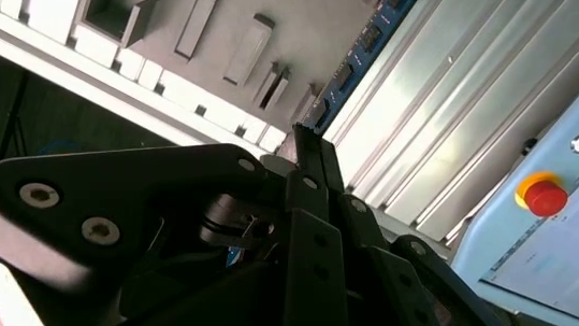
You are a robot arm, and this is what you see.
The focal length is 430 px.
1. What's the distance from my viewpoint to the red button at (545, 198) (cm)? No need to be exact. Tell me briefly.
Looks like 34 cm.
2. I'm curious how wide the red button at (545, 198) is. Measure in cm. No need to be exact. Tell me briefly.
Maybe 3 cm.
